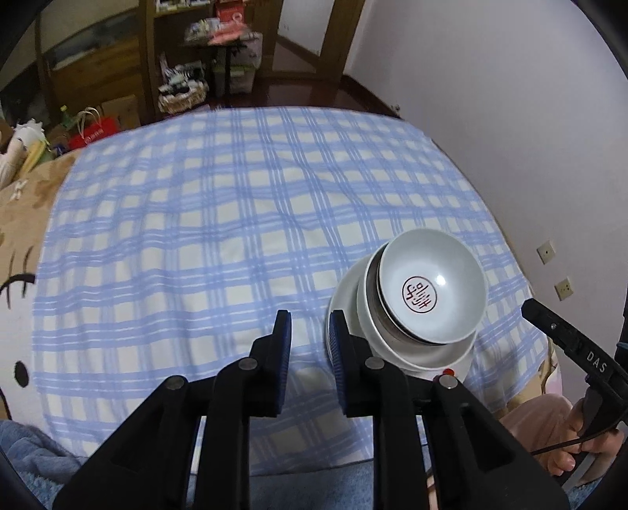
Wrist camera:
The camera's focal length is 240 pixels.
Is the camera more than 10 cm away from point [422, 254]? Return a boolean.
Answer:
True
How far is point [119, 246] from point [505, 226]?
Answer:
My estimate is 137.1 cm.
How far off is point [129, 269] from whoever took this picture?
Answer:
Maybe 22.0 cm.
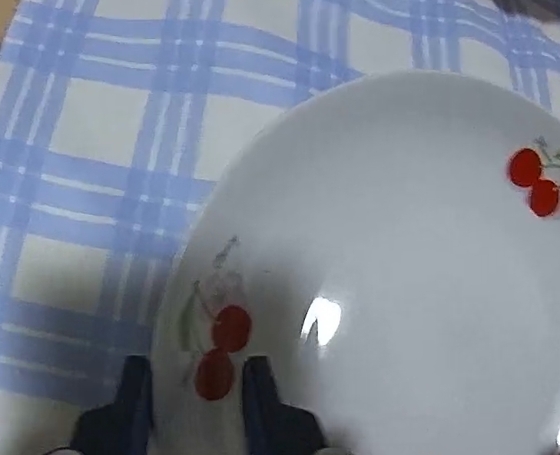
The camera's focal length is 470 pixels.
Is the camera more than 6 cm away from point [503, 164]? Return a boolean.
Answer:
True
How far is point [92, 31] from point [178, 380]?
Answer:
My estimate is 11.9 cm.
How far off is point [445, 145] from whoever took this picture?
Answer:
Maybe 14.9 cm.
